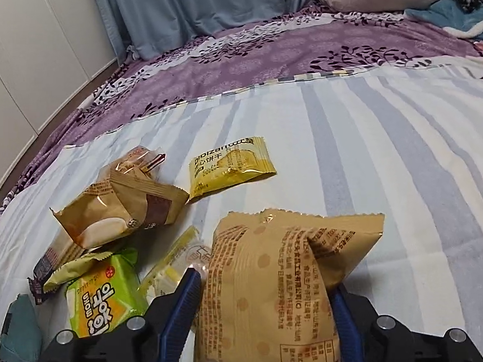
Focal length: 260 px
Input: If objects are stored in an array ordered by image column, with index 0 at the left, which gets index 0: the green packet at (104, 297) or the yellow bibizan packet at (240, 161)?
Output: the green packet
Input: After a quarter turn counterclockwise, is the green packet at (104, 297) above or below the yellow bibizan packet at (240, 161)?
Output: below
Input: If someone said the green packet at (104, 297) is nearer the camera than the yellow bibizan packet at (240, 161), would they be wrong or right?
Output: right
Input: Would a student be correct in claiming the camera is closer to the green packet at (104, 297) than to the yellow bibizan packet at (240, 161)?
Output: yes
Input: With image rows numbered from the top starting at zero, is the row number of the yellow bibizan packet at (240, 161) smaller than that of the green packet at (104, 297)?
Output: yes
